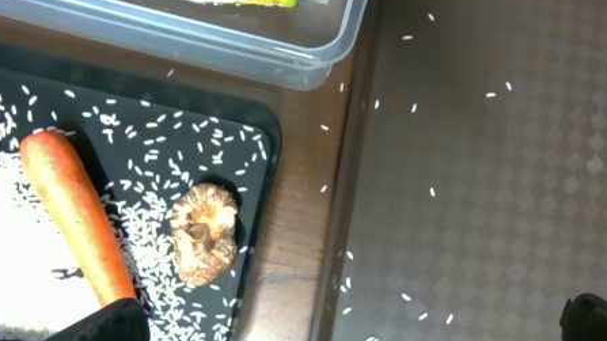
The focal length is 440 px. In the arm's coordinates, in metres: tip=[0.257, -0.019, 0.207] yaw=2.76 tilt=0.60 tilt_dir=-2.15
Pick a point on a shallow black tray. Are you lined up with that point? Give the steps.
Shallow black tray: pixel (565, 69)
Where the gripper would land if lowered vertically: (312, 251)
Error right in the image ≈ 0.191 m
Error up in the image ≈ 0.139 m
Image right, in the arm's axes = (cos(yaw), sin(yaw)) = (cos(2.76), sin(2.76)) = (-0.928, 0.372)
Image up, in the arm's axes = (-sin(yaw), cos(yaw)) = (-0.372, -0.928)
Move = error right * image right + error up * image up = 0.191 * (-0.928, 0.372) + 0.139 * (-0.372, -0.928) = (-0.229, -0.058) m
Goal = tip + move = (0.257, -0.019) + (-0.229, -0.058) = (0.028, -0.077) m
Distance to move = sqrt((-0.229)^2 + (-0.058)^2) = 0.236 m
Lined up (within 0.02 m)? 0.236 >= 0.02, so no
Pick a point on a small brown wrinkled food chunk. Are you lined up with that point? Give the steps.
Small brown wrinkled food chunk: pixel (204, 209)
Where the gripper would land if lowered vertically: (312, 251)
Error right in the image ≈ -0.071 m
Error up in the image ≈ 0.027 m
Image right, in the arm's axes = (cos(yaw), sin(yaw)) = (cos(2.76), sin(2.76)) = (-0.928, 0.372)
Image up, in the arm's axes = (-sin(yaw), cos(yaw)) = (-0.372, -0.928)
Move = error right * image right + error up * image up = -0.071 * (-0.928, 0.372) + 0.027 * (-0.372, -0.928) = (0.056, -0.051) m
Goal = tip + move = (0.257, -0.019) + (0.056, -0.051) = (0.313, -0.070) m
Distance to move = sqrt(0.056^2 + (-0.051)^2) = 0.076 m
Lined up (within 0.02 m)? 0.076 >= 0.02, so no
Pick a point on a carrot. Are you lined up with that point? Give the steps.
Carrot: pixel (56, 171)
Where the gripper would land if lowered vertically: (312, 251)
Error right in the image ≈ -0.158 m
Error up in the image ≈ 0.048 m
Image right, in the arm's axes = (cos(yaw), sin(yaw)) = (cos(2.76), sin(2.76)) = (-0.928, 0.372)
Image up, in the arm's axes = (-sin(yaw), cos(yaw)) = (-0.372, -0.928)
Move = error right * image right + error up * image up = -0.158 * (-0.928, 0.372) + 0.048 * (-0.372, -0.928) = (0.129, -0.103) m
Goal = tip + move = (0.257, -0.019) + (0.129, -0.103) = (0.386, -0.122) m
Distance to move = sqrt(0.129^2 + (-0.103)^2) = 0.165 m
Lined up (within 0.02 m)? 0.165 >= 0.02, so no
